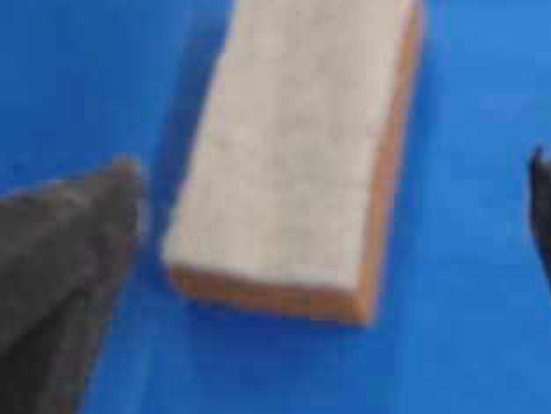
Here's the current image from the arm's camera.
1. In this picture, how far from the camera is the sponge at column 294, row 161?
~311 mm.
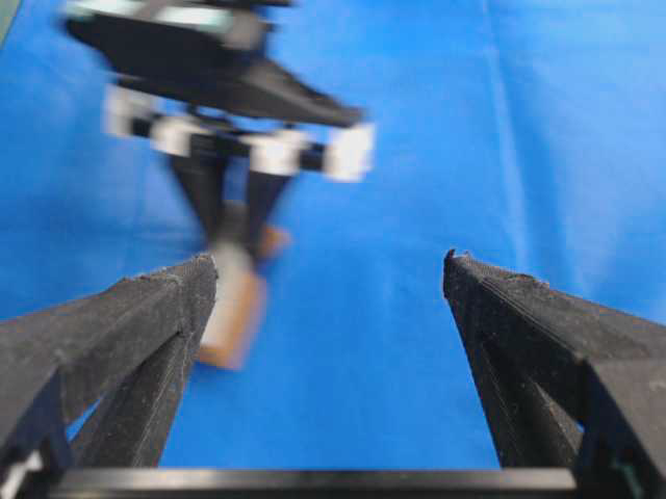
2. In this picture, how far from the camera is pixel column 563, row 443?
~123 mm.
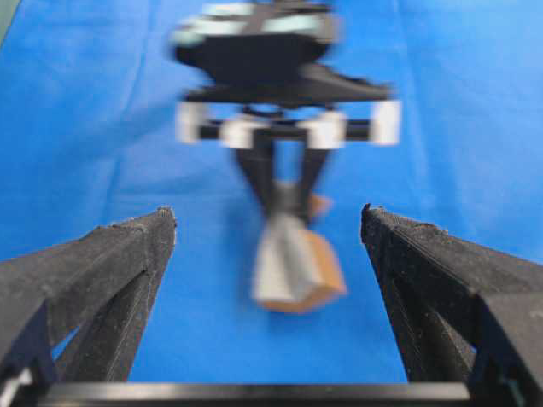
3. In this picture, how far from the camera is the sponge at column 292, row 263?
~343 mm.
